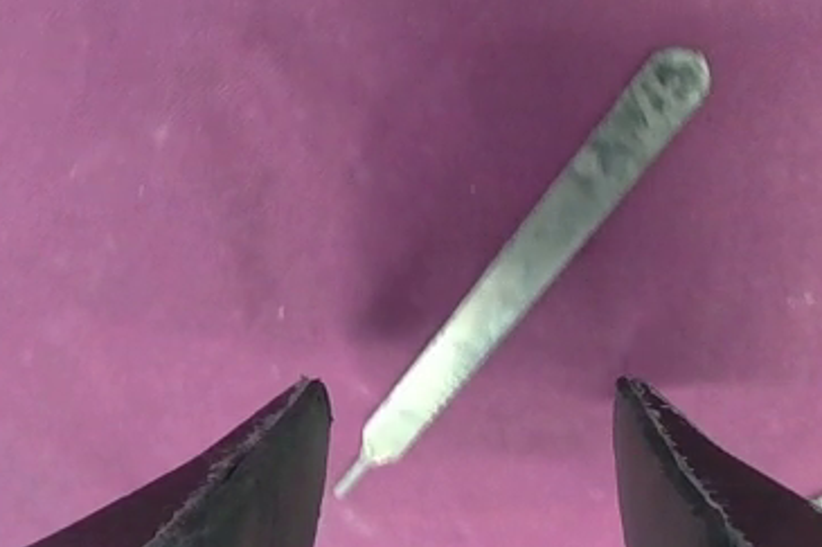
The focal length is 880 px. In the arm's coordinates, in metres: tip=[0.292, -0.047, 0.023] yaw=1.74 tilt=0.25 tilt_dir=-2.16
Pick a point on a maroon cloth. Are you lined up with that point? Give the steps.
Maroon cloth: pixel (208, 14)
Going straight down, the gripper lands at: (483, 355)
Offset right in the picture ≈ -0.037 m
Offset up in the picture ≈ 0.061 m
Picture right, in the arm's axes = (cos(yaw), sin(yaw)) = (cos(1.74), sin(1.74)) = (-0.168, 0.986)
Picture up, in the arm's axes = (-sin(yaw), cos(yaw)) = (-0.986, -0.168)
Move = offset right · picture right + offset up · picture up = -0.037 · (-0.168, 0.986) + 0.061 · (-0.986, -0.168) = (-0.054, -0.047) m
Goal = tip + move = (0.292, -0.047) + (-0.054, -0.047) = (0.238, -0.094) m
Length of the move = √((-0.054)² + (-0.047)²) = 0.072 m
Lined up (within 0.02 m)? 0.072 ≥ 0.02, so no
